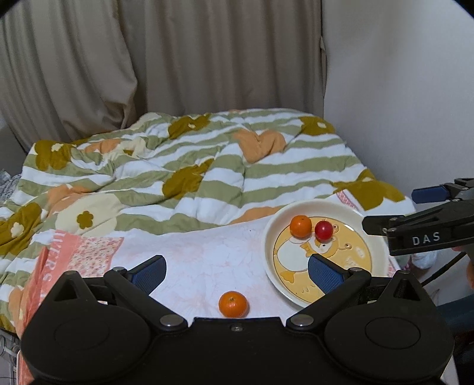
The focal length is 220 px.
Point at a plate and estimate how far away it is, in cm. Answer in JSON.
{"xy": [285, 253], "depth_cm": 33.0}
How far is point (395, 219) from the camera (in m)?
0.149
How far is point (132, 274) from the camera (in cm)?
10.4
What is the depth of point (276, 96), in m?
1.319
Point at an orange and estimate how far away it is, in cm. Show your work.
Location: (233, 304)
Edge pixels: (218, 304), (248, 304)
Size in the image = 248 − 218 = 30 px
Physical size ≈ 3.7 cm
Depth = focal length × physical size / size in the image = 220 × 3.7 / 30 = 27.1 cm
